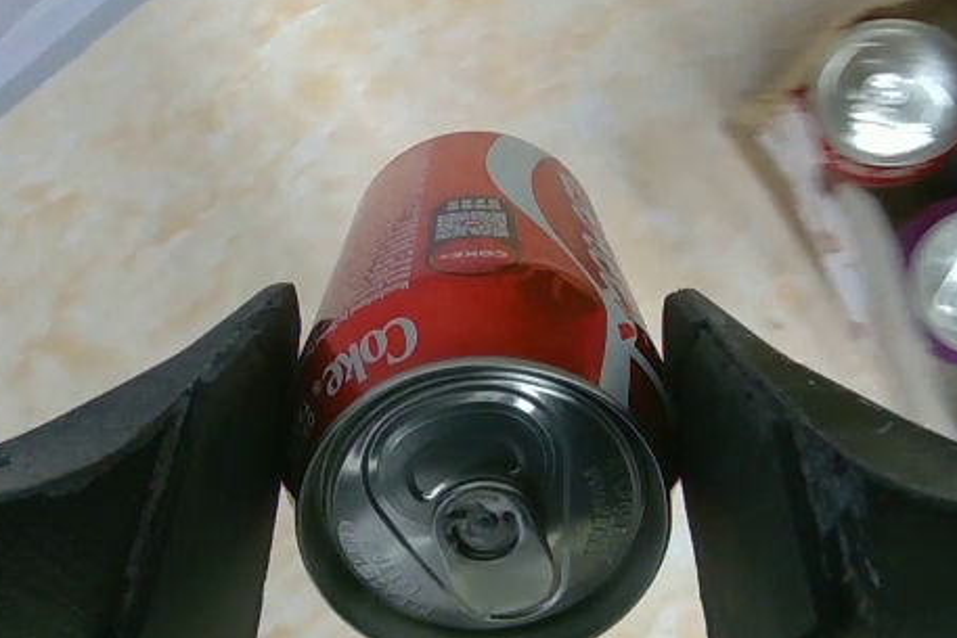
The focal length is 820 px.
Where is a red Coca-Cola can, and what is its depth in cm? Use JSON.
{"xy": [478, 477], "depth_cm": 11.3}
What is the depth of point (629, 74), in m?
0.43
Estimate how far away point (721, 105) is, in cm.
42.2
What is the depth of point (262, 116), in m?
0.49
